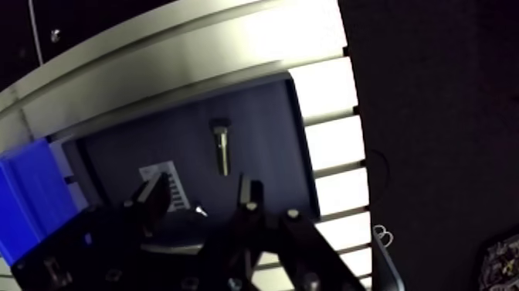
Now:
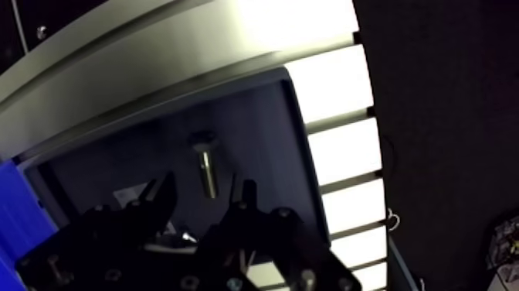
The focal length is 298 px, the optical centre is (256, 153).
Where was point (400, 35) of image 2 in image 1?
[399, 58]
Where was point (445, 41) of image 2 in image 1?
[442, 64]
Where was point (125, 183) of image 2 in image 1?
[151, 161]
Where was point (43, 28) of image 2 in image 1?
[57, 31]
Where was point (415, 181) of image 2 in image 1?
[410, 200]
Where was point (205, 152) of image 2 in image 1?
[223, 134]
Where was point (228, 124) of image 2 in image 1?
[242, 114]
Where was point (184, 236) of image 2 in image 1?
[197, 209]
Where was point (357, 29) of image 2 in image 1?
[345, 45]
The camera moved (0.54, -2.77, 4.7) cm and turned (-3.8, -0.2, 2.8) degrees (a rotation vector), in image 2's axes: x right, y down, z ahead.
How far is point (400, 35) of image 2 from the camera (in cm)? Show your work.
In image 1: (399, 58)
Lens distortion: too large to triangulate
Estimated depth ≈ 103.0 cm
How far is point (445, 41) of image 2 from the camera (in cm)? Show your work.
In image 1: (442, 64)
Lens distortion: too large to triangulate
Estimated depth ≈ 101.9 cm
